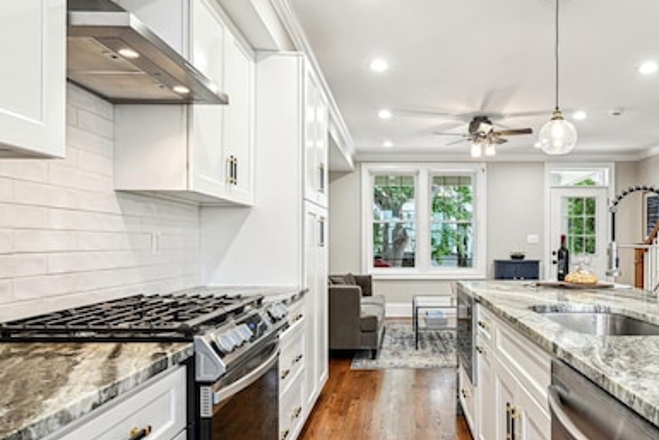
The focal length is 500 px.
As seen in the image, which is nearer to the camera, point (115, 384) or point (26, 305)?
point (115, 384)

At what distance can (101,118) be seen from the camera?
232cm

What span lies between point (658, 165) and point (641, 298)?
625 centimetres

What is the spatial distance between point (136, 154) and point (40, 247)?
2.06 feet

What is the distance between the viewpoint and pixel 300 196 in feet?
10.1

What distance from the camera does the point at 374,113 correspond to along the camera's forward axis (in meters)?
5.90

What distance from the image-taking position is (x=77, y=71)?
1.95 meters

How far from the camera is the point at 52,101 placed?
4.51ft

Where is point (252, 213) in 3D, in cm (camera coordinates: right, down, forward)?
(-43, -3, 309)

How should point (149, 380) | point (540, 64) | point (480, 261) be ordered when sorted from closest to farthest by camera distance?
1. point (149, 380)
2. point (540, 64)
3. point (480, 261)

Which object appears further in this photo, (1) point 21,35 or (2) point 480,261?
(2) point 480,261

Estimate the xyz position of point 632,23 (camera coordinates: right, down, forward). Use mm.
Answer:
(2094, -1354, 3343)

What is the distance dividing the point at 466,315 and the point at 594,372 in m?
2.04

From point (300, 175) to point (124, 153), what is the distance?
3.34 ft

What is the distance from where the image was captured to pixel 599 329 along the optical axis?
1.94 metres

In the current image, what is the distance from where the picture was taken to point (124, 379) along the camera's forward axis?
1.03m

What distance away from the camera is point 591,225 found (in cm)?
783

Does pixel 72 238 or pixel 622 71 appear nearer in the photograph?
pixel 72 238

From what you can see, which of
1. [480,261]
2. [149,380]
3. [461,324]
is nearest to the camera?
[149,380]

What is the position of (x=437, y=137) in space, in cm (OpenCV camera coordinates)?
(151, -111, 689)

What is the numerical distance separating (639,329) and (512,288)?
1246 millimetres

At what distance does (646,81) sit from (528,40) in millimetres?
1629

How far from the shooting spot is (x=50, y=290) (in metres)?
1.92
